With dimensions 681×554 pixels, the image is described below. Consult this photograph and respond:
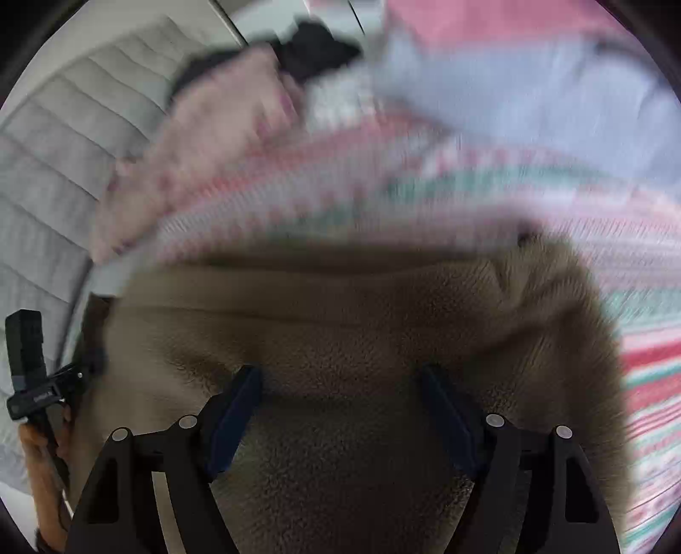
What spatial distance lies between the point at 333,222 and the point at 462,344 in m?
0.15

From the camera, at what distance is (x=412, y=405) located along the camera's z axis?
0.11 m

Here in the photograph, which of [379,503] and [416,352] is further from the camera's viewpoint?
[416,352]

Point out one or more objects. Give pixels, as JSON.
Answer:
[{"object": "grey padded headboard", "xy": [64, 170]}]

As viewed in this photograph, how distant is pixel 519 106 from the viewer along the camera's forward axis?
0.406 ft

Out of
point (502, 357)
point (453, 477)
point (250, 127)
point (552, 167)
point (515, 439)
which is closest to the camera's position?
point (515, 439)

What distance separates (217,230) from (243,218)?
0.109ft

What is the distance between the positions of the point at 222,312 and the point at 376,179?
17.1 cm

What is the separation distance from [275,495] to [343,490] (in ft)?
0.10

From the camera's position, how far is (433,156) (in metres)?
0.21

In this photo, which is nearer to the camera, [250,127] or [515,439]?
[515,439]

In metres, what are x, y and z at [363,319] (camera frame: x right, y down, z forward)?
(0.011, 0.011, 0.135)

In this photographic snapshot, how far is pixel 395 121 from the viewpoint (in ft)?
0.80

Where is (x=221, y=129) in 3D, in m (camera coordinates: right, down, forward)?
(-0.151, -0.211, 0.256)

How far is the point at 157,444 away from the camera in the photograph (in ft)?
0.20

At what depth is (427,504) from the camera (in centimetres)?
7.8

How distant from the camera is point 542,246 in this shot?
135mm

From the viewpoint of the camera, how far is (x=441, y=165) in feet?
0.67
